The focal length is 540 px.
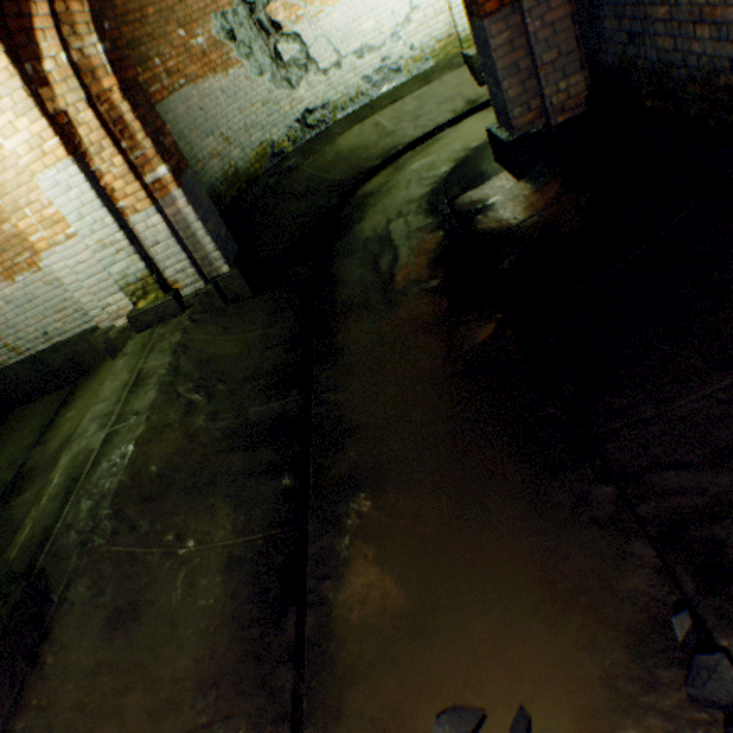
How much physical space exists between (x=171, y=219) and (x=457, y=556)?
445 centimetres

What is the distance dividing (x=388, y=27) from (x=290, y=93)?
1.99 metres

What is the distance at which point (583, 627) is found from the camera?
2357 mm

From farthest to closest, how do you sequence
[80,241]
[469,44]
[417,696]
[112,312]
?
[469,44]
[112,312]
[80,241]
[417,696]

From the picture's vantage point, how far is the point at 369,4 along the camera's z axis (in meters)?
8.67

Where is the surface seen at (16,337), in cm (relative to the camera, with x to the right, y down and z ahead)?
(-453, -38, 644)

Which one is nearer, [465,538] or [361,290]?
[465,538]

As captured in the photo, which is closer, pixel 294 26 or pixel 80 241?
pixel 80 241

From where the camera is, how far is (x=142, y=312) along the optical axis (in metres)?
5.65

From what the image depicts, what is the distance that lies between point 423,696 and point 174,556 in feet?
5.43

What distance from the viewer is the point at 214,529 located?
11.0 feet

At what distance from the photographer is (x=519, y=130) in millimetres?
5282

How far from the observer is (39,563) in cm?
327

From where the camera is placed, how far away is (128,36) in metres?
6.28

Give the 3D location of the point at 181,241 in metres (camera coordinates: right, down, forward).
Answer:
(-2.00, -1.35, 5.54)

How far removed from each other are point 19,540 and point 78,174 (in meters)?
3.36

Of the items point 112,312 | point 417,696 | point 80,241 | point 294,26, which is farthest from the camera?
point 294,26

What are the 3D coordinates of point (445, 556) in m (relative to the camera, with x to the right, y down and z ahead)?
(0.38, 0.95, 2.83)

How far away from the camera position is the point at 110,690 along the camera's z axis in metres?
2.59

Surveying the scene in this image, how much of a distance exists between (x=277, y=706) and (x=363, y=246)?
4.90 meters

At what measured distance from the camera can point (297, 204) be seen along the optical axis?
811 centimetres

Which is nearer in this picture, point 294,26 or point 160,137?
point 160,137

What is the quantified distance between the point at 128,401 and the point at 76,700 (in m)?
2.51
